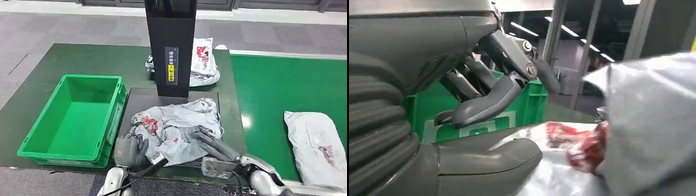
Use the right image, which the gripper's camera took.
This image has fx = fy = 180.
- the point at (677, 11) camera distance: 0.259 m
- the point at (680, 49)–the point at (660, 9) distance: 0.073 m
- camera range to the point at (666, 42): 0.264 m
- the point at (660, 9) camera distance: 0.273 m
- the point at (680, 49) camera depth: 0.252 m
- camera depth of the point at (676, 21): 0.259 m
